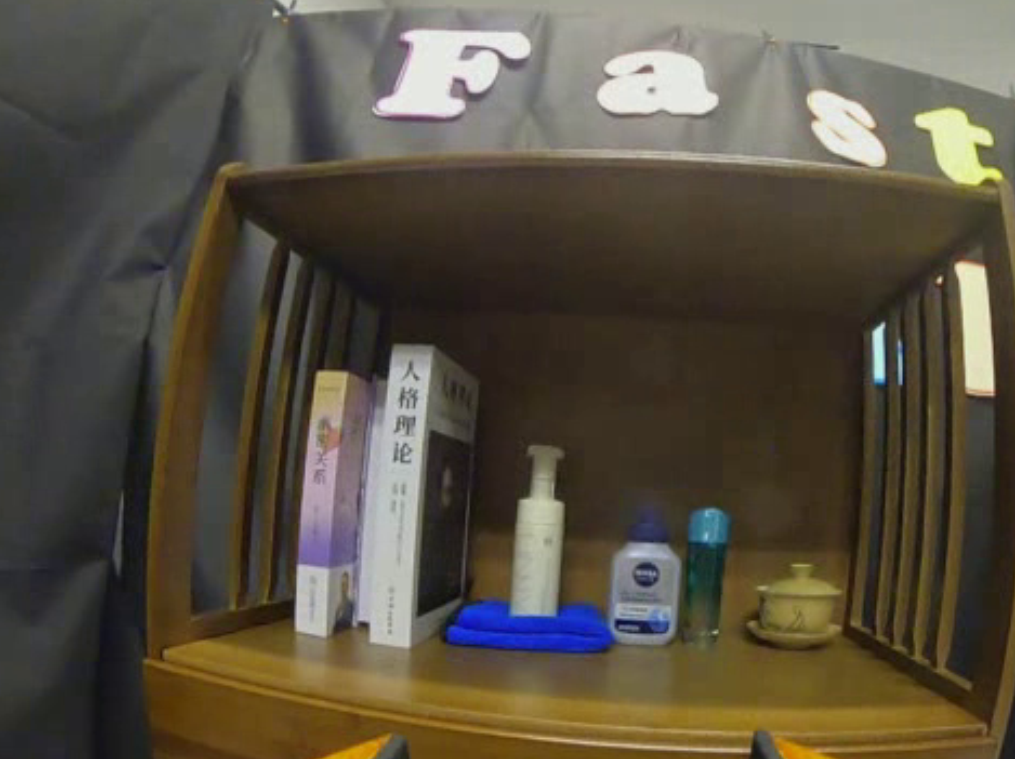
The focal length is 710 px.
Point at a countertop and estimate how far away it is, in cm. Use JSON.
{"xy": [693, 693], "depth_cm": 45.3}
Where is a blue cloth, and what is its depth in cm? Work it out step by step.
Location: (529, 630)
Edge pixels: (454, 622), (614, 632)
Apparent size = √((614 − 454)² + (632 − 622)²) = 160 px
Physical size ≈ 13.1 cm
Depth = focal length × physical size ÷ apparent size = 710 × 13.1 ÷ 160 = 58.1 cm
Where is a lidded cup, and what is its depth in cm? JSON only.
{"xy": [795, 602], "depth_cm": 60.8}
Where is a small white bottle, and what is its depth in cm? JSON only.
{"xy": [643, 589], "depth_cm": 60.9}
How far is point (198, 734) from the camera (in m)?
0.36
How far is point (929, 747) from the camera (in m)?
0.35
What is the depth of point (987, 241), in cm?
41.3
